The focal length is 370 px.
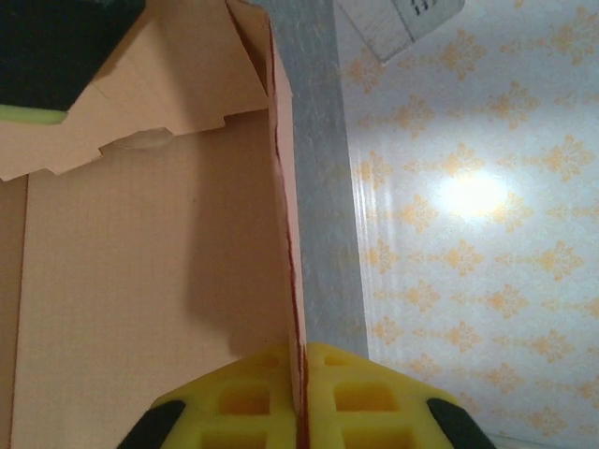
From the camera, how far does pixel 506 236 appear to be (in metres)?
0.518

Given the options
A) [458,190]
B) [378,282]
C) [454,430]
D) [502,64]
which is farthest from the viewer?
[378,282]

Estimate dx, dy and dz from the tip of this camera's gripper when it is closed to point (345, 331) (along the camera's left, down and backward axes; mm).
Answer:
(-62, 125, -439)

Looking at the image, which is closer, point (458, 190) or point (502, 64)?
point (502, 64)

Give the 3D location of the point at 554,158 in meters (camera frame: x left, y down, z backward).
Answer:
(-0.322, -0.081, -0.465)

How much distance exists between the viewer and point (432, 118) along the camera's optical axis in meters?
0.501

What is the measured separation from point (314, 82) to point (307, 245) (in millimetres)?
190

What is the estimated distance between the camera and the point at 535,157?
1.549 ft

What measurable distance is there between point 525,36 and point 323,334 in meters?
0.434

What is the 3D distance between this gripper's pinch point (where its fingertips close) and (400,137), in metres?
0.480

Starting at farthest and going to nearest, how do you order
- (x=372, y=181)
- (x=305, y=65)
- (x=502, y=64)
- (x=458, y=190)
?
(x=372, y=181)
(x=458, y=190)
(x=502, y=64)
(x=305, y=65)

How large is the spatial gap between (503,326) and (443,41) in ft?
1.403

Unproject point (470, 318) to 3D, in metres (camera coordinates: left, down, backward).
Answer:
(-0.266, 0.155, -0.579)

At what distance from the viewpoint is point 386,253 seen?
0.594 meters

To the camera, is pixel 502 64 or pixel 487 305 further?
pixel 487 305

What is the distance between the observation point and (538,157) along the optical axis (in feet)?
1.545

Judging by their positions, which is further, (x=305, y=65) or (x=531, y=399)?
(x=531, y=399)

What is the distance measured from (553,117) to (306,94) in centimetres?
31.2

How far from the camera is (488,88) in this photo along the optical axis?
46.6 centimetres

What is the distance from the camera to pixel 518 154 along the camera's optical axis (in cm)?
47.8

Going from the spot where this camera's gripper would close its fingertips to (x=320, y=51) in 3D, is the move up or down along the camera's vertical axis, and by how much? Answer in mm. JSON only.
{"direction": "up", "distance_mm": 242}

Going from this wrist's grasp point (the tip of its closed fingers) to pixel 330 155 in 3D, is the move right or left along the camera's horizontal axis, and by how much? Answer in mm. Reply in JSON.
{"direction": "right", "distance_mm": 36}

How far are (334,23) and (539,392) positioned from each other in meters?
0.643

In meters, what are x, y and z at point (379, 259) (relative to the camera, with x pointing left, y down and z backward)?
(-0.125, 0.063, -0.601)

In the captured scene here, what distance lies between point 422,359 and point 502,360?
0.125 metres

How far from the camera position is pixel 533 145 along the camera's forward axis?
1.537 feet

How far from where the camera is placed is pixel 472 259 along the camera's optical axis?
21.54 inches
